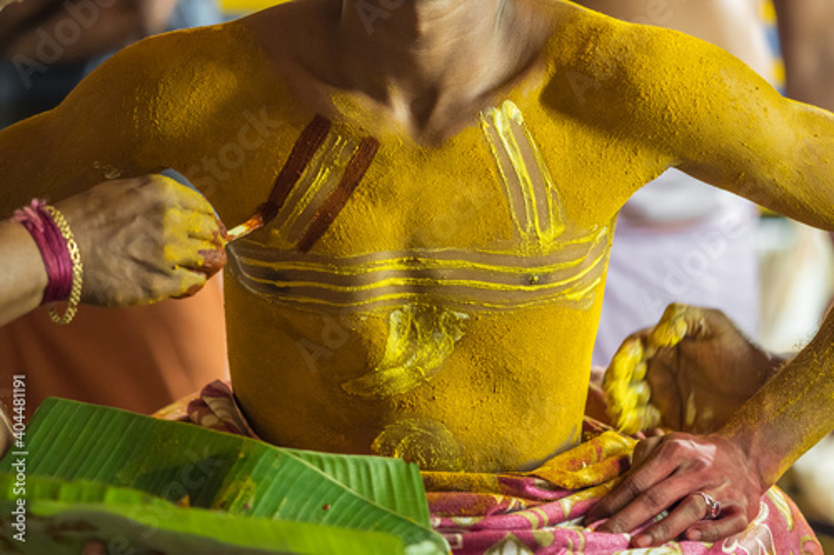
1. From pixel 653,129, how far is the gold bangle located at 74,269?
A: 0.4 m B: 0.2 m
A
2. Please report the distance between the lens and the gold bangle located at 74,269.
A: 7.7 m B: 4.0 m C: 2.1 m D: 1.1 m
D
3. Of pixel 155,327 and pixel 331,440, which one is farther from the camera?
A: pixel 331,440 B: pixel 155,327
B
4. More than 2 m between the camera and the pink bangle located at 49,249?
A: Yes B: No
B
5. distance from camera to pixel 317,214?
A: 0.2 m B: 1.2 m C: 0.4 m D: 0.7 m
B
6. What's the camera depth reading for pixel 653,129?
A: 2.4 m B: 1.2 m C: 4.9 m D: 0.6 m
B
